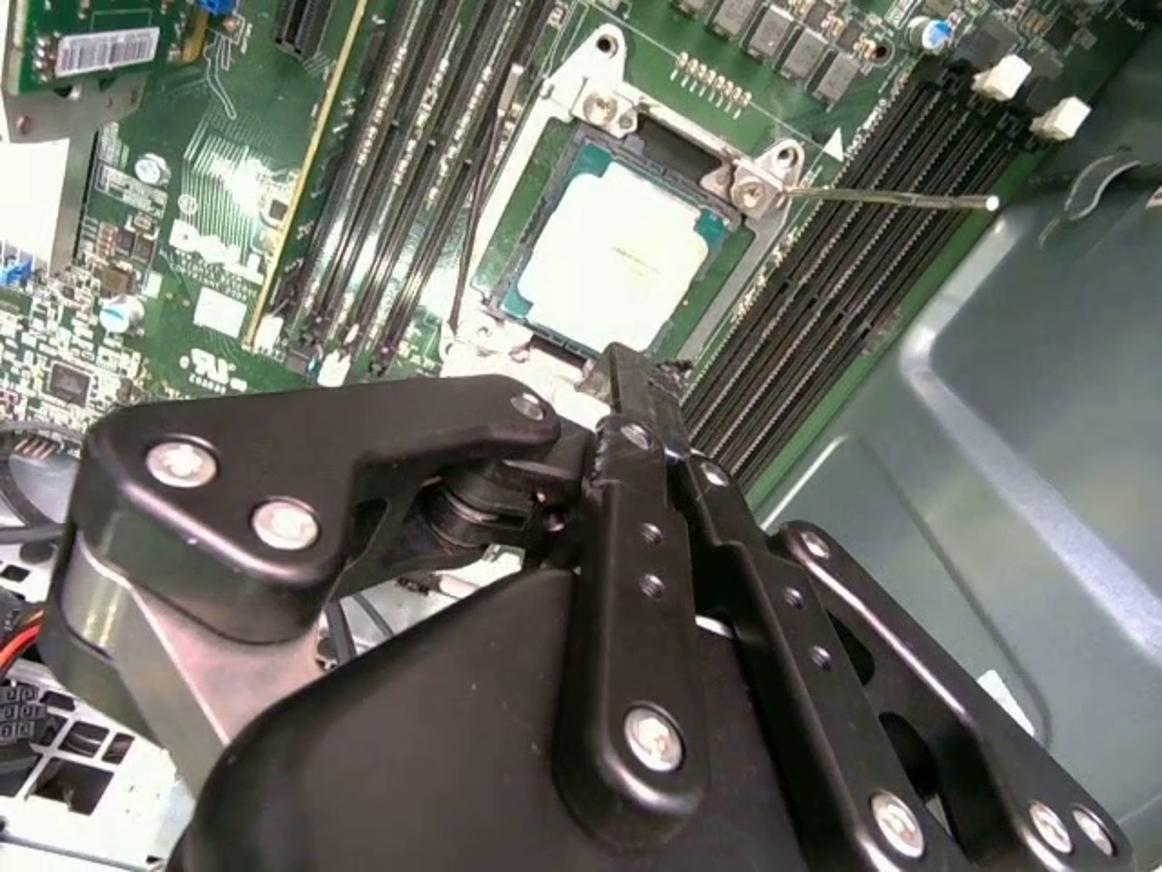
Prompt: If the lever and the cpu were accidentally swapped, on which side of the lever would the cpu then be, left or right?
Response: right

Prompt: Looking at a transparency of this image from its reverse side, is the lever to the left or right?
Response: left

